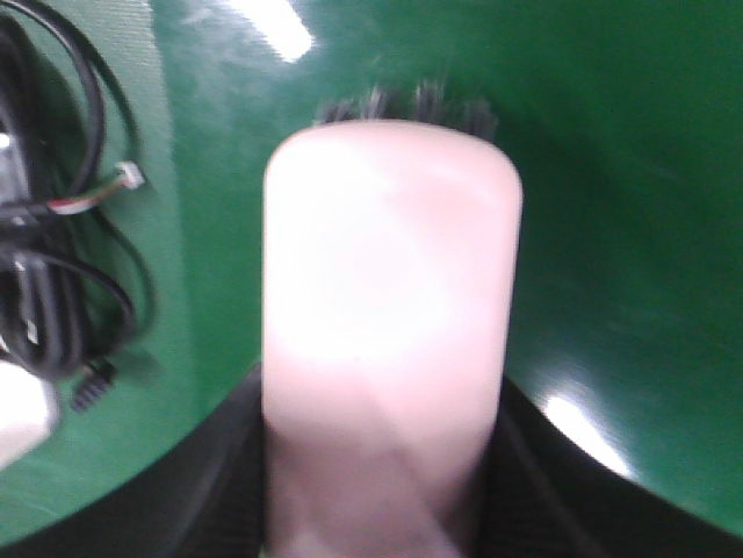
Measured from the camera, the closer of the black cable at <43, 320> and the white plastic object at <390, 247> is the white plastic object.
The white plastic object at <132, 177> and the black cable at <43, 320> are 5.3 cm apart.
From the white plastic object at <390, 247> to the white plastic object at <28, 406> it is 18.2 cm.
